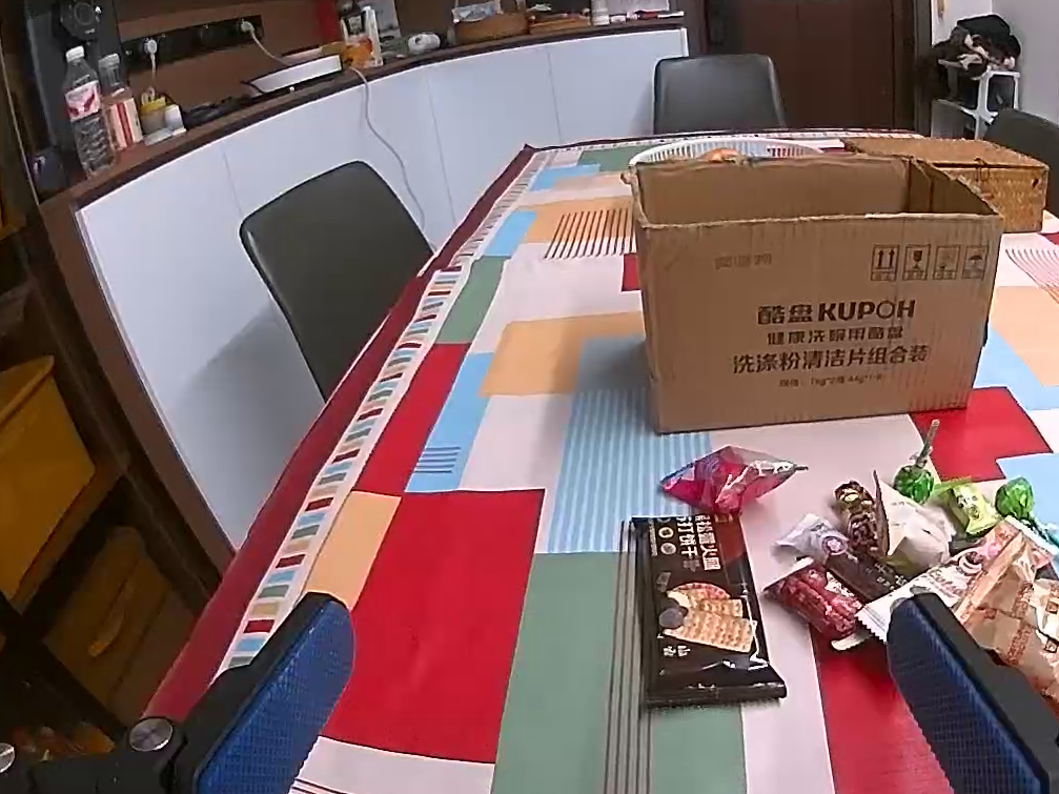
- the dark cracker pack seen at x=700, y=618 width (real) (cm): 5.7
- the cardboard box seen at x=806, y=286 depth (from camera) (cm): 36.8
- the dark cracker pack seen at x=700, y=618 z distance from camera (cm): 29.7
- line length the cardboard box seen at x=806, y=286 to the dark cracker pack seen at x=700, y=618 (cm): 20.1
